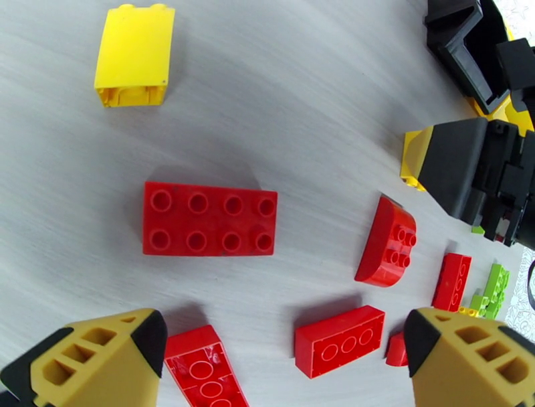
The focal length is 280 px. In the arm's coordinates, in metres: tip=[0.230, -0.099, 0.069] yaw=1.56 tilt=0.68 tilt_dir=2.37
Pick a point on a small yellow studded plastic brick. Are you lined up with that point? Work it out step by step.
Small yellow studded plastic brick: pixel (134, 55)
Where the gripper would land, going straight down: (223, 288)
Gap right in the picture ≈ -0.051 m
Gap up in the picture ≈ 0.106 m
Picture right, in the arm's axes = (cos(yaw), sin(yaw)) = (cos(1.56), sin(1.56)) = (0.011, 1.000)
Picture up, in the arm's axes = (-sin(yaw), cos(yaw)) = (-1.000, 0.011)
Move = gap right × picture right + gap up × picture up = -0.051 × (0.011, 1.000) + 0.106 × (-1.000, 0.011) = (-0.107, -0.050) m
Target = tip + move = (0.230, -0.099) + (-0.107, -0.050) = (0.123, -0.149) m
Length of the move = √((-0.107)² + (-0.050)²) = 0.118 m
Lined up (within 0.02 m)? 0.118 ≥ 0.02, so no
